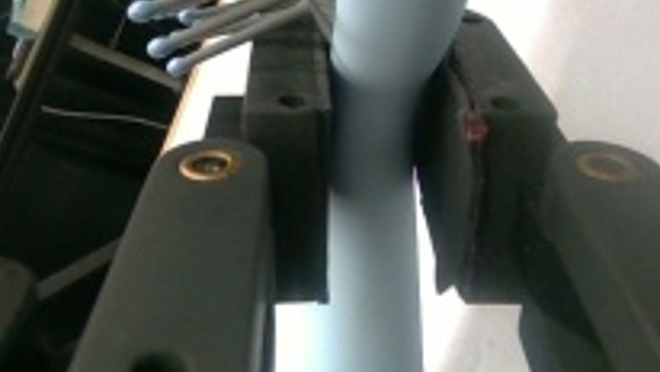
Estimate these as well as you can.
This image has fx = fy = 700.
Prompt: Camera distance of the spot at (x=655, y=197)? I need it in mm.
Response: 73 millimeters

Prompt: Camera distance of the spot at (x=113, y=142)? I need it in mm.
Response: 1664 millimeters

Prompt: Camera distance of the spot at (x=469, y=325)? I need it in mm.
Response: 159 millimeters

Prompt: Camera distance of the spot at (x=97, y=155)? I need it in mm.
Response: 1619 millimeters

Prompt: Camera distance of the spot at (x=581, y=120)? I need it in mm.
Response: 148 millimeters

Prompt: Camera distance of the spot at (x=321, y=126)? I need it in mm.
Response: 84 millimeters

